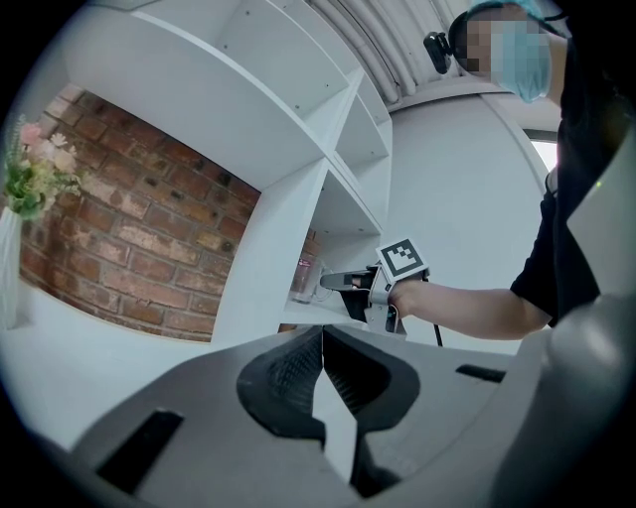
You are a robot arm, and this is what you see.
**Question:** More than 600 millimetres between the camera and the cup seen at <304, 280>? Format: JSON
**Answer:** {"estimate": false}

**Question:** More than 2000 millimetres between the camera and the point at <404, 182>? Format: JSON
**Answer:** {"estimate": false}

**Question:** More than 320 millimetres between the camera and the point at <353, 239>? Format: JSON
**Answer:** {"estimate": true}

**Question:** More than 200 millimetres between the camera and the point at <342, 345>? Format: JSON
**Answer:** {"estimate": false}

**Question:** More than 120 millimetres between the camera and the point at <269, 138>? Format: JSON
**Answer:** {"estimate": true}

